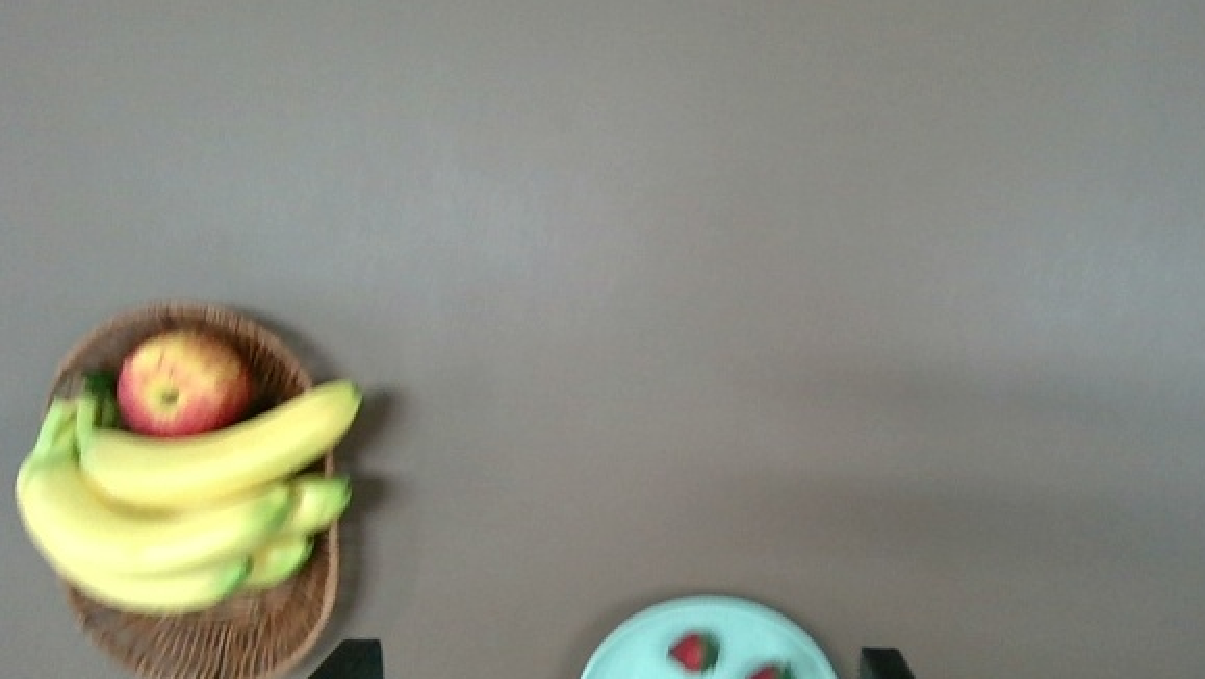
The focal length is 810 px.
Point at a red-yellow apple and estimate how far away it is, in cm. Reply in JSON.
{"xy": [184, 380], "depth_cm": 52.0}
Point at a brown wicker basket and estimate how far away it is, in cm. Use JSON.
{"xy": [209, 646], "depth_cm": 59.3}
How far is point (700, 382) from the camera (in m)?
0.579
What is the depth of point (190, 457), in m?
0.506
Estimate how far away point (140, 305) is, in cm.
57.9
